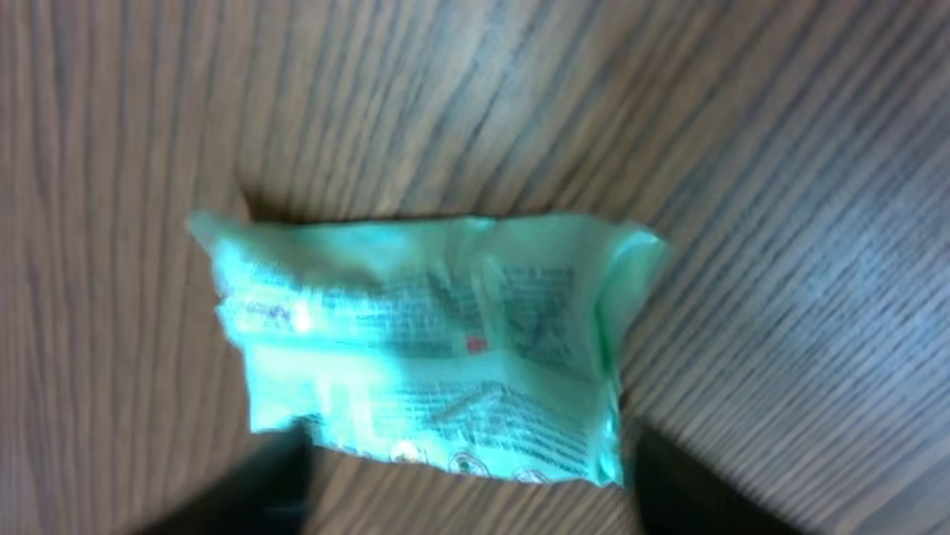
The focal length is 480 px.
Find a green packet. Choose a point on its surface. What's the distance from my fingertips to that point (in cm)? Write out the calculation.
Where the fingertips would meet: pixel (469, 442), depth: about 9.5 cm
Green packet: pixel (423, 332), depth: about 13.9 cm
Forward = object depth - fingertip depth = 13.9 - 9.5 = 4.4 cm
Right of the fingertips: about -1.3 cm
Down from the fingertips: about -1.5 cm
Distance = sqrt(forward^2 + right^2 + down^2) = sqrt(4.4^2 + (-1.3)^2 + (-1.5)^2) = 4.8 cm
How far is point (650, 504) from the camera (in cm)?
8.5
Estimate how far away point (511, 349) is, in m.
0.14
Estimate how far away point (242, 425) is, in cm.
19.0
